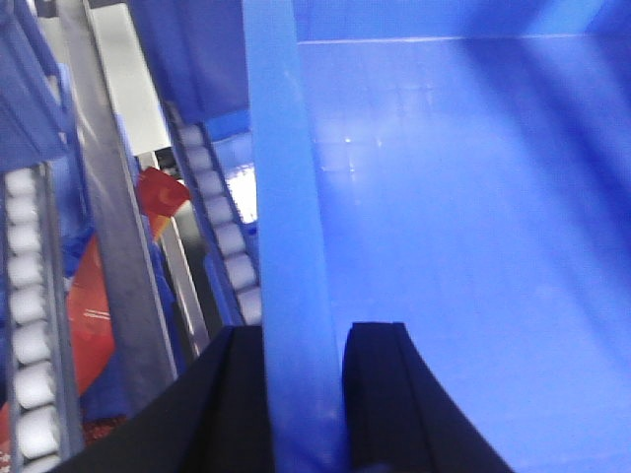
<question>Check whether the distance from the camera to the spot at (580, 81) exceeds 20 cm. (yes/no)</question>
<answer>yes</answer>
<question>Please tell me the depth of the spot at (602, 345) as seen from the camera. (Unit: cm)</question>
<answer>around 27.2 cm</answer>
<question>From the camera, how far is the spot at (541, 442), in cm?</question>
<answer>around 24.7 cm</answer>
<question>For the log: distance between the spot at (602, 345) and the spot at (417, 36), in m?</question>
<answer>around 0.233 m</answer>
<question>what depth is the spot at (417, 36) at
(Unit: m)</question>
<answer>around 0.354 m</answer>
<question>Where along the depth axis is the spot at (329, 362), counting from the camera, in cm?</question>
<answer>around 9.7 cm</answer>
